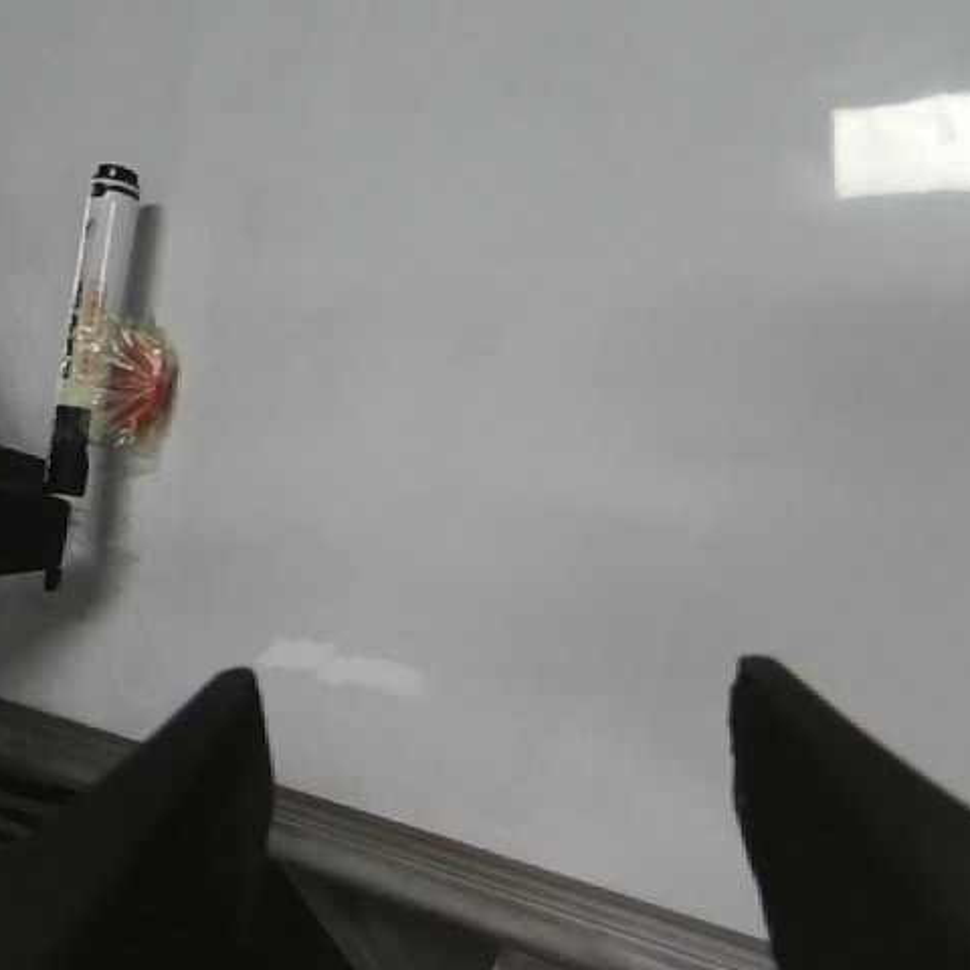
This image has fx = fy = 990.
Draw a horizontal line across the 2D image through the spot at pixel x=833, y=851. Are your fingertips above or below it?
above

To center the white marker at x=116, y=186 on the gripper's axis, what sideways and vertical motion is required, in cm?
left 12.4 cm, up 4.1 cm

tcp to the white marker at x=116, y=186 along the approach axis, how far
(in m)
roughly 0.242 m

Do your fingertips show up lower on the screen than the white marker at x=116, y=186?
yes

